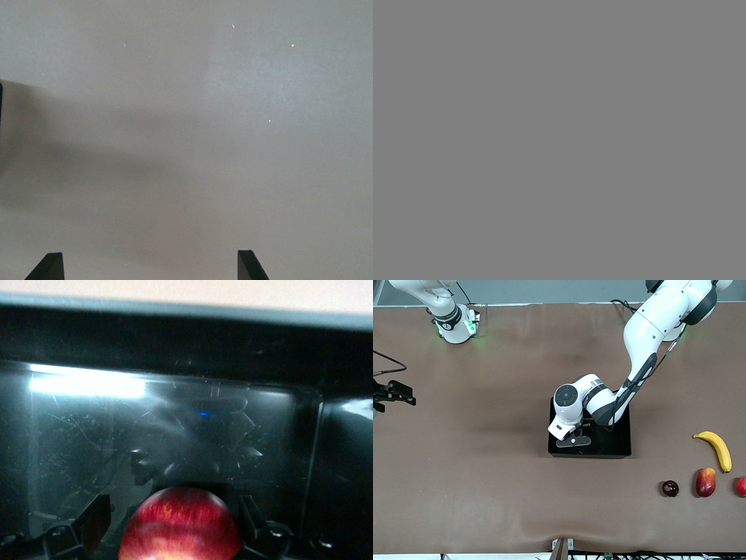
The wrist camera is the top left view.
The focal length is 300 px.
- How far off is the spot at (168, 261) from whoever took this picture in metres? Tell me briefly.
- 0.603 meters from the camera.
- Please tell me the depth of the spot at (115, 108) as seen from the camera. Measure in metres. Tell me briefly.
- I'd say 0.565 meters.
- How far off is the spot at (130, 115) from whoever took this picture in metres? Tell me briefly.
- Maybe 0.565 meters.
